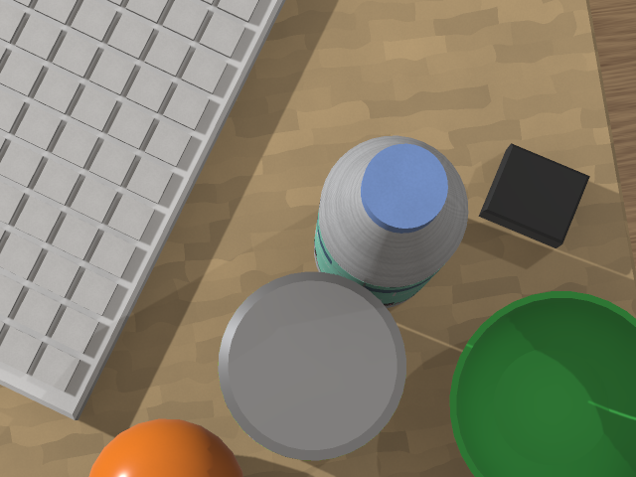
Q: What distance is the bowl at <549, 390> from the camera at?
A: 69.0 centimetres
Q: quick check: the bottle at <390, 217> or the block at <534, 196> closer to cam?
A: The bottle
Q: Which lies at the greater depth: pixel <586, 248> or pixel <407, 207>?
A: Pixel <586, 248>
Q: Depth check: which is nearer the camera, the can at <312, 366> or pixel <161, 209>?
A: The can at <312, 366>
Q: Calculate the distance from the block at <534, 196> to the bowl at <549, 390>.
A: 9.0 centimetres
